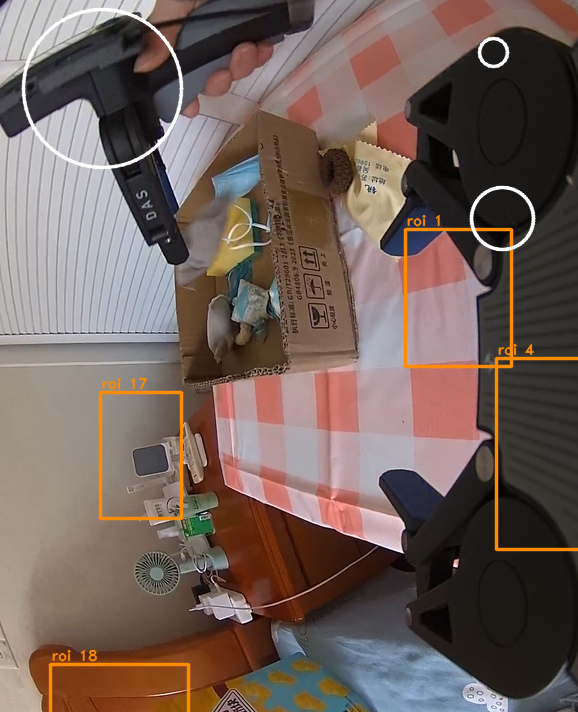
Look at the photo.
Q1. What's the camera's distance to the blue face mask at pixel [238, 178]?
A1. 11.1 in.

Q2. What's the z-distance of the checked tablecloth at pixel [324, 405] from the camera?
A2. 12.9 in.

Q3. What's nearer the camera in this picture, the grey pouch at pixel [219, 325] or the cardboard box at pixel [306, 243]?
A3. The cardboard box.

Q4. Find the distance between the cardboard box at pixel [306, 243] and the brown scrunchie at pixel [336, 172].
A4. 2.8 in.

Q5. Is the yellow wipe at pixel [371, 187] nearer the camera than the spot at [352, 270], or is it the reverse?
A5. The yellow wipe at pixel [371, 187].

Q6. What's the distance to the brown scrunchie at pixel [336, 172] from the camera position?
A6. 10.3 in.

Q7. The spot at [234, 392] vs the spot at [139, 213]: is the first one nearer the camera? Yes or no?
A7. No.

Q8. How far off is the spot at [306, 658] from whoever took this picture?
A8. 18.2 in.

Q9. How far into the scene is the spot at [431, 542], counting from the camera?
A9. 2.9 in.

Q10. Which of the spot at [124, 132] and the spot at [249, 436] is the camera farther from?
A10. The spot at [249, 436].

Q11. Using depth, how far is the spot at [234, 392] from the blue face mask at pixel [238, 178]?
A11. 11.2 in.

